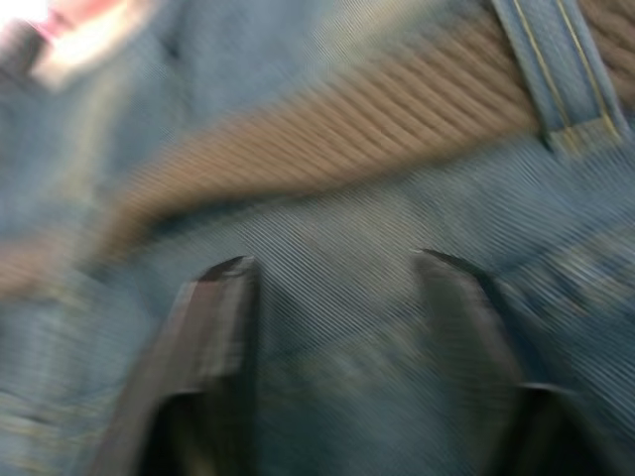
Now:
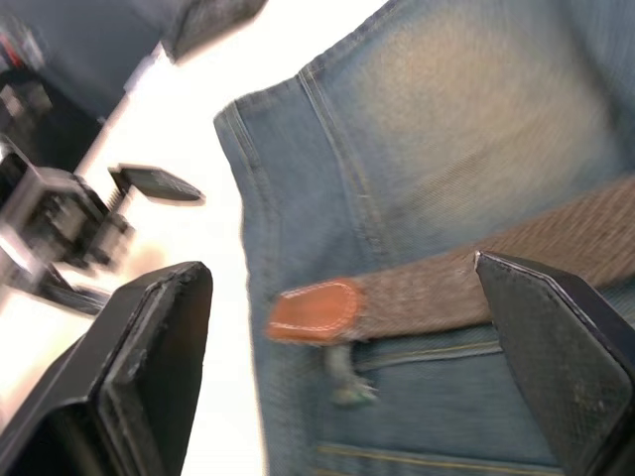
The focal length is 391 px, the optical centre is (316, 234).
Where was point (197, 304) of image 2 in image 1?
on the gripper
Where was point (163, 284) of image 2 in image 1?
on the gripper
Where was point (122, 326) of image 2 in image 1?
on the gripper
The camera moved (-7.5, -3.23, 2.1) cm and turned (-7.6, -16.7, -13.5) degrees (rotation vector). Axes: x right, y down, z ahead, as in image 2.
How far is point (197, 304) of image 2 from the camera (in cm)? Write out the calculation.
Match in image 1: it moves with the camera, so can't triangulate
Depth ≈ 8.6 cm
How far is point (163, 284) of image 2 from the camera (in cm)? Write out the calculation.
Match in image 1: it moves with the camera, so can't triangulate
Depth ≈ 7.6 cm
